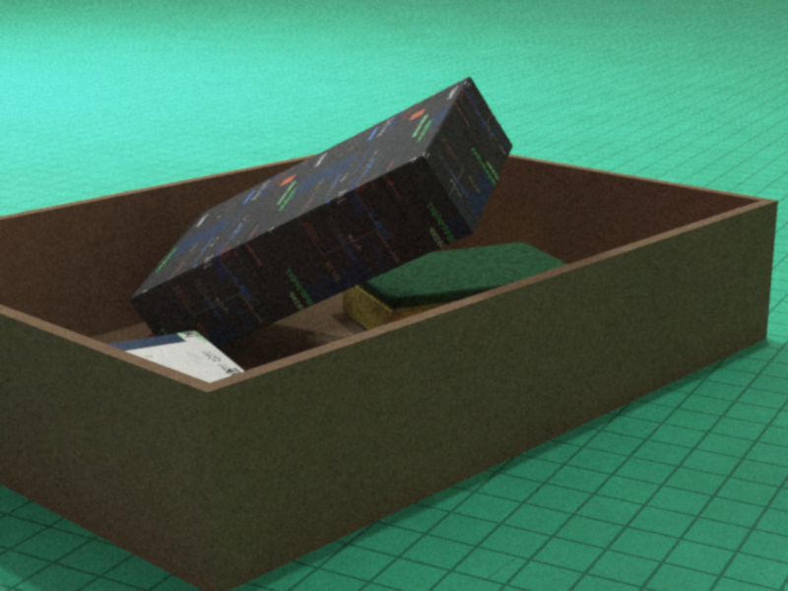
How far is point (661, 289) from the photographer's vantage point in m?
0.661

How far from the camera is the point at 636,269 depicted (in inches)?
25.25

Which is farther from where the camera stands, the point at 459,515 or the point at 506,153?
the point at 506,153

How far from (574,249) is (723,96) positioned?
0.783m

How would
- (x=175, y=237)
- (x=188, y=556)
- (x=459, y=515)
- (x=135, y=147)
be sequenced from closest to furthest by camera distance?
(x=188, y=556) → (x=459, y=515) → (x=175, y=237) → (x=135, y=147)

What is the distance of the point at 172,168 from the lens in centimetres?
116.2

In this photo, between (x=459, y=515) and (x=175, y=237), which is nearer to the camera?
(x=459, y=515)

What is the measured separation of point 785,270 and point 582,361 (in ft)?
0.990

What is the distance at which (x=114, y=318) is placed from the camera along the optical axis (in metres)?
0.748

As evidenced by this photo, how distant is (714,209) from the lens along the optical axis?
0.748 m

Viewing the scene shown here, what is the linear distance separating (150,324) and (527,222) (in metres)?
0.253

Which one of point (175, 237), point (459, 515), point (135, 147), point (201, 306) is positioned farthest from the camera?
point (135, 147)

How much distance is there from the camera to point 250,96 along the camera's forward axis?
5.006 feet

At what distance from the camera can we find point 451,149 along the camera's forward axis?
24.75 inches

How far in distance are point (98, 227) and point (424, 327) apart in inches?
10.08

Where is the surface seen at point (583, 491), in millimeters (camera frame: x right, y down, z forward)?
(76, 78, 567)

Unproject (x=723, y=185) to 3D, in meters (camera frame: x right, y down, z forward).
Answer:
(0.258, -0.086, 1.106)

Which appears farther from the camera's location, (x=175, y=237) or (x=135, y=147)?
(x=135, y=147)

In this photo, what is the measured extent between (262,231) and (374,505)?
165mm

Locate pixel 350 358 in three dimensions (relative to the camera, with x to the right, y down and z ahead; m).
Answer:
(-0.016, 0.023, 0.510)

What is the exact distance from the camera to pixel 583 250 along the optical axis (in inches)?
32.02

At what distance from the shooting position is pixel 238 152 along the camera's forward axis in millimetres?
1230

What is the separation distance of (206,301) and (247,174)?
0.142 metres
